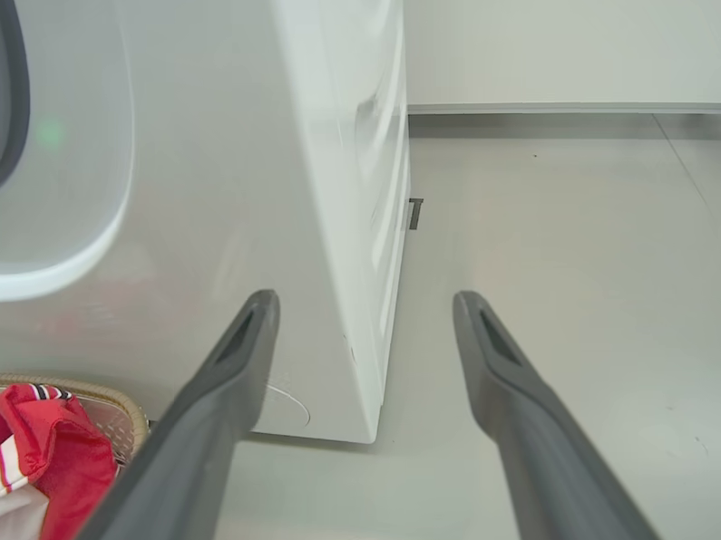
Can you tell me which is farther away, the washing machine at (276, 165) or the spot at (422, 405)?
[A] the washing machine at (276, 165) [B] the spot at (422, 405)
Answer: B
Of the two, the spot at (424, 41) and the spot at (342, 425), which one is farther back?
[A] the spot at (424, 41) [B] the spot at (342, 425)
Answer: A
Guess how far the spot at (602, 105) is from the lens.
[A] 3132 mm [B] 1517 mm [C] 734 mm
Answer: C
